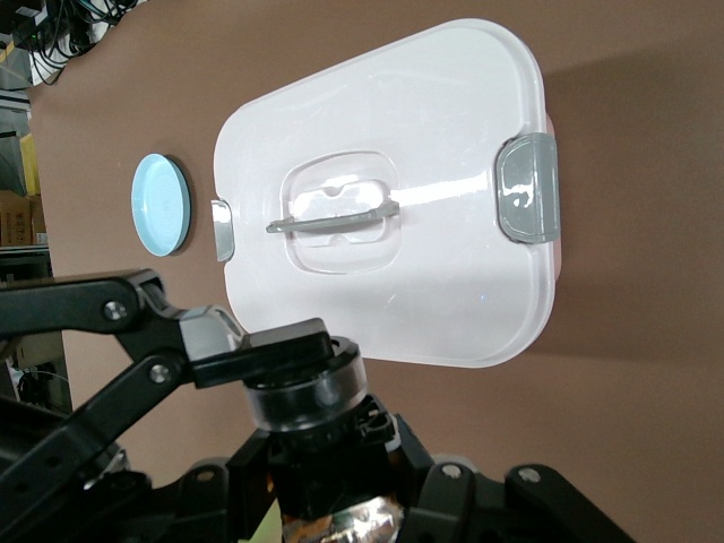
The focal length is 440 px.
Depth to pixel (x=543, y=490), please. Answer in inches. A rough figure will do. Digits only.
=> 4
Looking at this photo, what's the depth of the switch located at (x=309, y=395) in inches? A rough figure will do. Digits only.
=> 5
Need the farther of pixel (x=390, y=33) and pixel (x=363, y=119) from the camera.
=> pixel (x=390, y=33)
